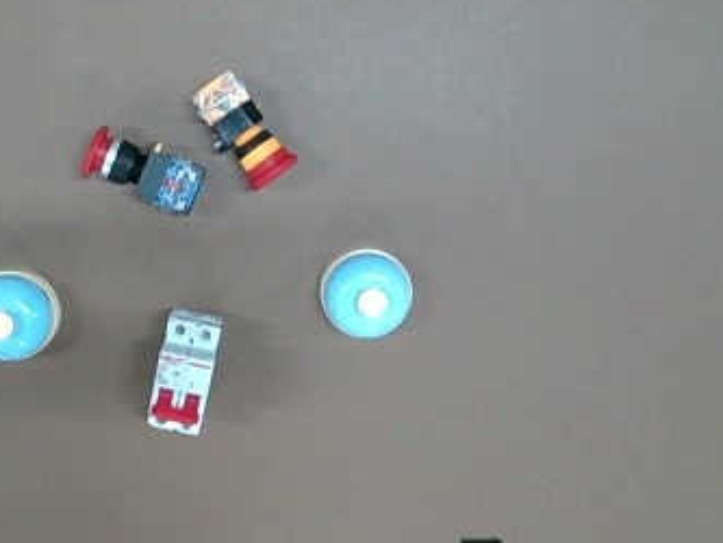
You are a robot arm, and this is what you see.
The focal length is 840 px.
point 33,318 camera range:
0.544 metres.
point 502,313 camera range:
0.620 metres.
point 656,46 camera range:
0.601 metres.
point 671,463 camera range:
0.657 metres.
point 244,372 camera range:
0.605 metres.
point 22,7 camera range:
0.541 metres.
